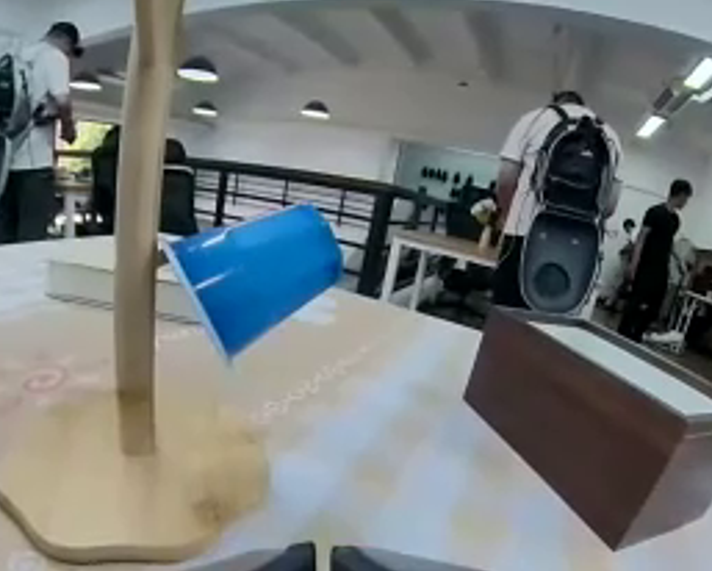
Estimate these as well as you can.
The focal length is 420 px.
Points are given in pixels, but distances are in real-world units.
The distance from point (555, 370) to point (405, 342) is 25 cm.
The distance from point (394, 4) to point (281, 358) is 306 cm.
The distance from point (220, 472) to point (511, 4) is 297 cm.
The distance between the lens and point (281, 358) is 41 cm.
Point (106, 162) lies at roughly 227 cm from the camera.
Of point (511, 4) and point (555, 370), the one farther from the camera is point (511, 4).
Of the two, point (220, 472) and point (405, 342), the one nearest the camera is point (220, 472).
Point (394, 4) sits 268 cm from the camera.
